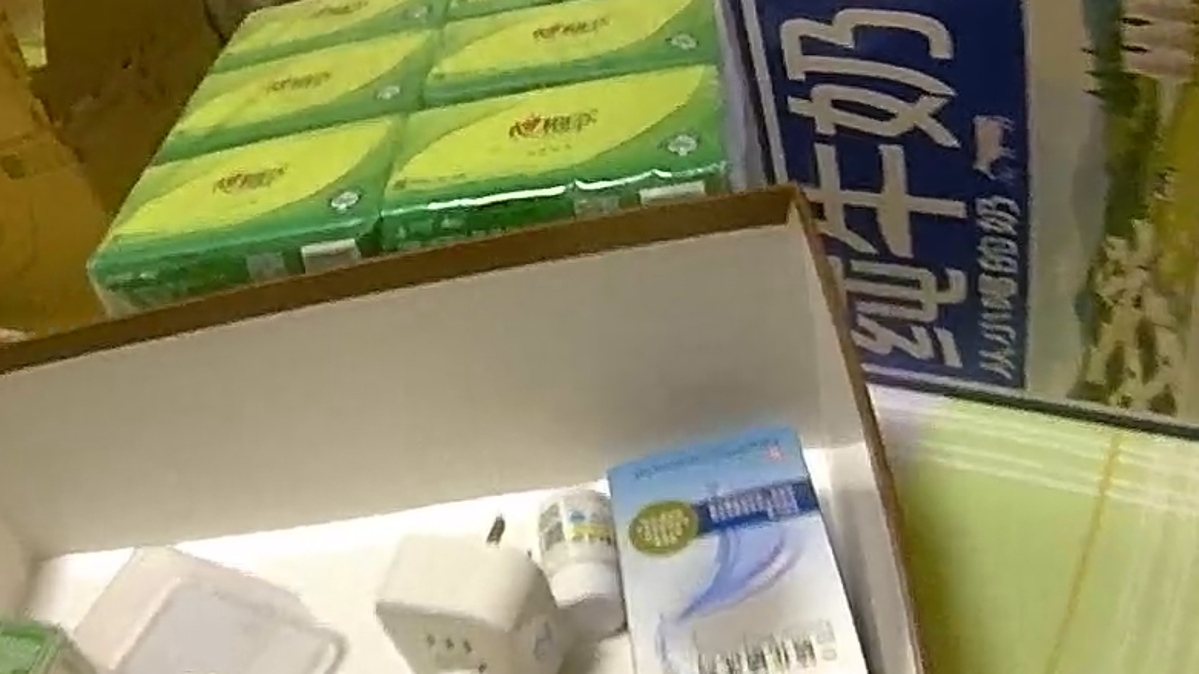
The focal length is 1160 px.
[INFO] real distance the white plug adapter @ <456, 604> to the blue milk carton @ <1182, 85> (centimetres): 26.0
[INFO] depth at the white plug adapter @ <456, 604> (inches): 13.1
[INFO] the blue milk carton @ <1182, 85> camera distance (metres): 0.264
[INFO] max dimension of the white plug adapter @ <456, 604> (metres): 0.059
